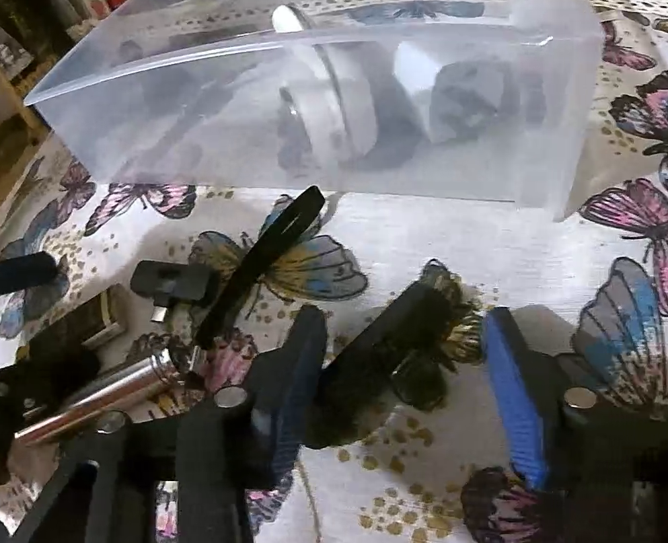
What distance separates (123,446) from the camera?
0.070m

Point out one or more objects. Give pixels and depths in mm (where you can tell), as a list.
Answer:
- black strip (259, 266): 155 mm
- silver metal tube (104, 398): 137 mm
- clear plastic box (333, 88)
- black plug (175, 280): 164 mm

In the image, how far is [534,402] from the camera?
73 millimetres

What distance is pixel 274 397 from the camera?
83 mm

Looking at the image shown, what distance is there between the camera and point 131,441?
2.93 inches

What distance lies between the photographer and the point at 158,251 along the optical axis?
0.588 ft

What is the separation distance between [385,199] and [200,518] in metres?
0.128

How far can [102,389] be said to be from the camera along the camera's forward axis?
0.451ft

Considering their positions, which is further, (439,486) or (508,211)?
(508,211)

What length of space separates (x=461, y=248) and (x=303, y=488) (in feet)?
0.309

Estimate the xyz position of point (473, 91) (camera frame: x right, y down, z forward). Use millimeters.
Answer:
(37, -48, 100)

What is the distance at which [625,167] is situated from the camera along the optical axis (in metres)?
0.129

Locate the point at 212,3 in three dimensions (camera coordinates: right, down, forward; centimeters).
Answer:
(-10.2, -19.7, 26.1)

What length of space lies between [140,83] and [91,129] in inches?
2.38

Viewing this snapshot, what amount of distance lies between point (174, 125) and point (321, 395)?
118 mm

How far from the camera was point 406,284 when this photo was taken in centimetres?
13.6

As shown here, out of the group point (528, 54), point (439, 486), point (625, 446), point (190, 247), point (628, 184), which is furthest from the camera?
point (190, 247)

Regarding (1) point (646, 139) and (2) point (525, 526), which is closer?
(2) point (525, 526)
